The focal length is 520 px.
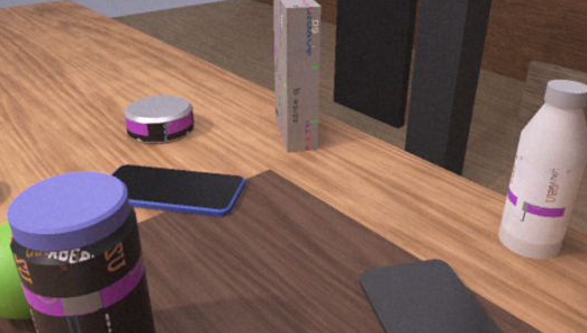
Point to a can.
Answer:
(159, 119)

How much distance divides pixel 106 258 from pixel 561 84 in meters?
0.352

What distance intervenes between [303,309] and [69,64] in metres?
0.720

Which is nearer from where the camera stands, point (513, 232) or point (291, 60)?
point (513, 232)

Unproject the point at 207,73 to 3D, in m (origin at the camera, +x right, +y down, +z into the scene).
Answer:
(-0.145, -0.157, 0.874)

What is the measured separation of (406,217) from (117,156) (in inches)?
13.40

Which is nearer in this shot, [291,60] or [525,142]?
[525,142]

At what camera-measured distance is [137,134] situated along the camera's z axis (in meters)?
0.635

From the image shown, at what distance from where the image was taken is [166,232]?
48.1 centimetres

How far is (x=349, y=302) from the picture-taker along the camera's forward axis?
40.3cm

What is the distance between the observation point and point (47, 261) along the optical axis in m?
0.277

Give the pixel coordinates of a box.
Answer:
(297, 69)

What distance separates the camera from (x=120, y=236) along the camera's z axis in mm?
295

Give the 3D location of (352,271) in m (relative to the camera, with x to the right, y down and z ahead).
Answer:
(0.049, 0.087, 0.434)

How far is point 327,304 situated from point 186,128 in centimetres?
33.4

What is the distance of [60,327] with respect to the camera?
299 mm

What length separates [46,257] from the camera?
0.910 ft

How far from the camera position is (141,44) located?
40.53 inches

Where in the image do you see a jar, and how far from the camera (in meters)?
(83,279), 0.285 meters
